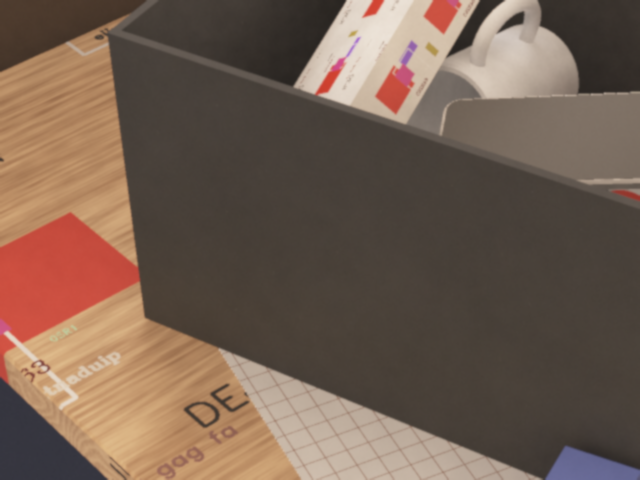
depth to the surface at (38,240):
136.5cm
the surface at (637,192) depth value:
129.8cm
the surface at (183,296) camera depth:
126.0cm
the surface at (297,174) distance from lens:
113.6cm
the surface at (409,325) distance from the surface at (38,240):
32.5cm
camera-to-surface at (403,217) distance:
110.8cm
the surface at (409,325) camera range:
115.6cm
